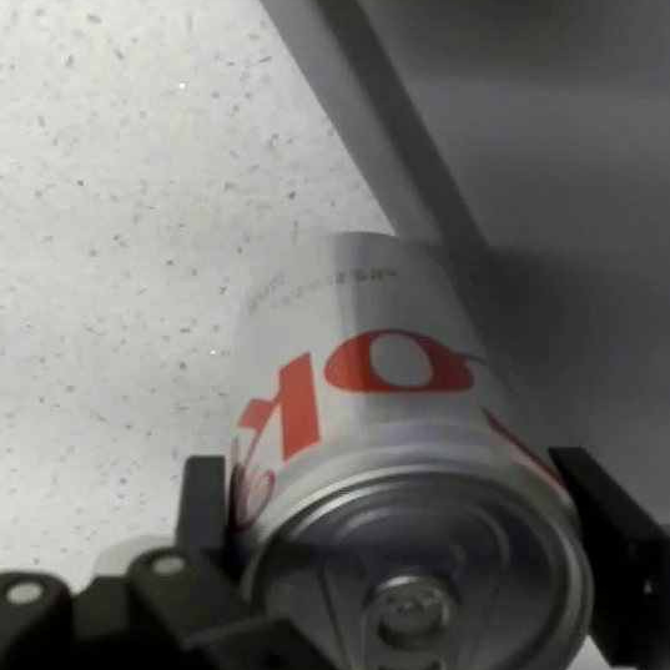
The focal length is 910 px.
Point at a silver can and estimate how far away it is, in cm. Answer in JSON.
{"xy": [406, 532], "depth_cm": 13.9}
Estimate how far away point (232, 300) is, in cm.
29.8
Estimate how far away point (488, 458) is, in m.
0.135
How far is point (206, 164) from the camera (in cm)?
27.3
